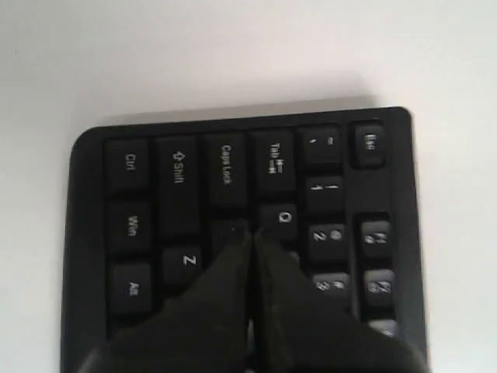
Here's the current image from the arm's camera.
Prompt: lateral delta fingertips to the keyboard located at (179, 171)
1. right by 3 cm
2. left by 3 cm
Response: 2.

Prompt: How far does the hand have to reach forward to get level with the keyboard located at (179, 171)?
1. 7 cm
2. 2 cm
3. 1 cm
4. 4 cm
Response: 4.

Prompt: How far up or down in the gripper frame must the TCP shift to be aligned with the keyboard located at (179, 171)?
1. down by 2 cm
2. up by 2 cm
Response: 2.

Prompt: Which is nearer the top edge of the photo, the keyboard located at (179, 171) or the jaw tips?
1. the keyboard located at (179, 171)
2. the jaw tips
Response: 1.

